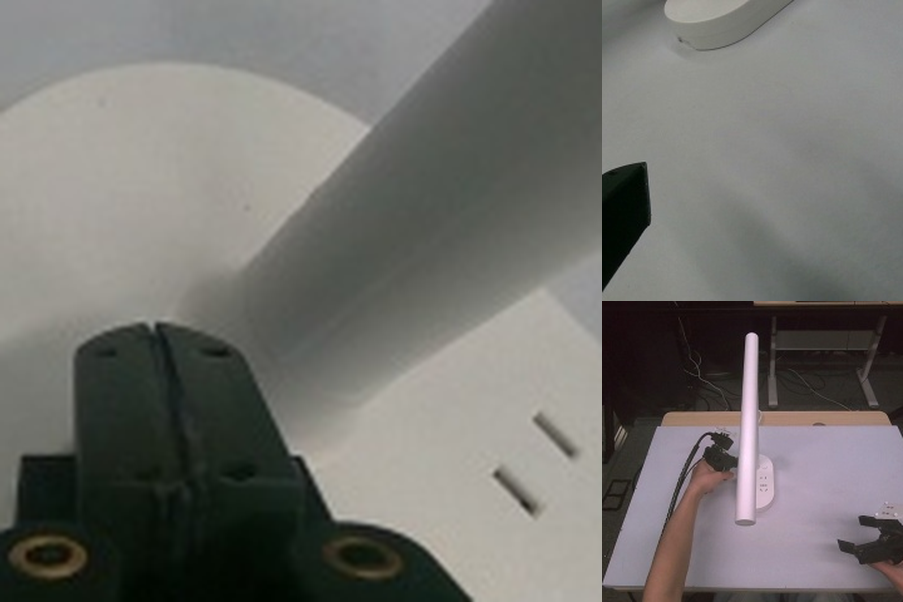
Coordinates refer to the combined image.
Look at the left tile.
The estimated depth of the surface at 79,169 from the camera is 12.4 cm.
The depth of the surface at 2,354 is 10.7 cm.
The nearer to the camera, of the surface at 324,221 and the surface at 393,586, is the surface at 393,586.
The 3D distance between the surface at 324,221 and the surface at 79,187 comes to 4.2 cm.
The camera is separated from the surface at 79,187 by 12.3 cm.
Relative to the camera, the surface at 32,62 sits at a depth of 16.7 cm.
